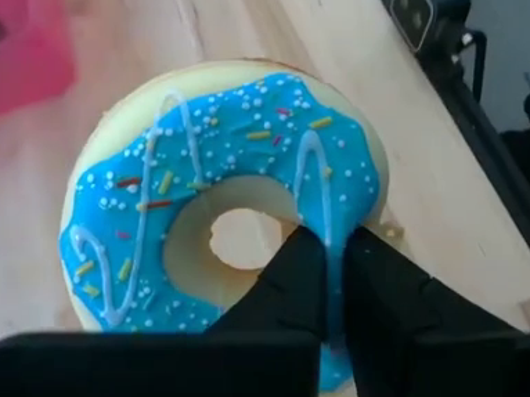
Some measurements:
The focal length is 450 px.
[INFO] the doughnut at pixel <235, 134> left-right relation to gripper: left
[INFO] the doughnut at pixel <235, 134> camera distance (cm): 9.5
